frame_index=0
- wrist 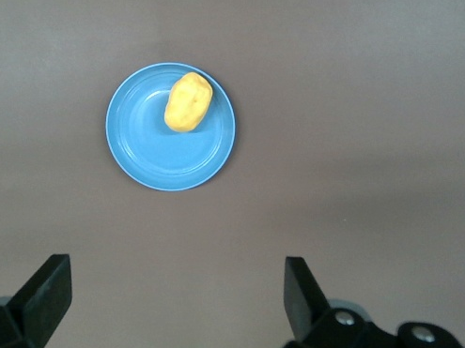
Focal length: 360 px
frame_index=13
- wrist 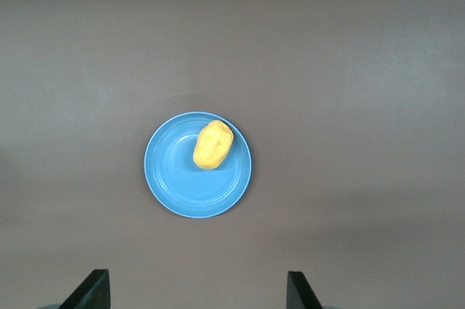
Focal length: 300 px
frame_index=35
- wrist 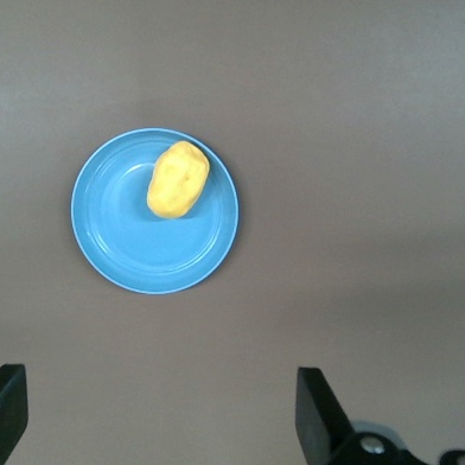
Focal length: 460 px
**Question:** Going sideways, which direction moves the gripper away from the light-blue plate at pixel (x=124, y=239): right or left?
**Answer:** right

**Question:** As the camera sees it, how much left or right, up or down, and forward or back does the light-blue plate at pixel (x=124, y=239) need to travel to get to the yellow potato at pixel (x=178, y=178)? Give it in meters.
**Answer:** 0.069 m right / 0.071 m up / 0.056 m back

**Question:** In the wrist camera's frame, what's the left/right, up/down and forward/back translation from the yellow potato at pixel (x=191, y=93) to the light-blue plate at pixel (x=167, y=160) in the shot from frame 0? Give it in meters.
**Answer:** 0.041 m left / 0.100 m down / 0.057 m forward

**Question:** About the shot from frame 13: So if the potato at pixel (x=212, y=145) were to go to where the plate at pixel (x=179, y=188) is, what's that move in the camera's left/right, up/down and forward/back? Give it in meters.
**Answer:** 0.065 m left / 0.078 m down / 0.056 m forward

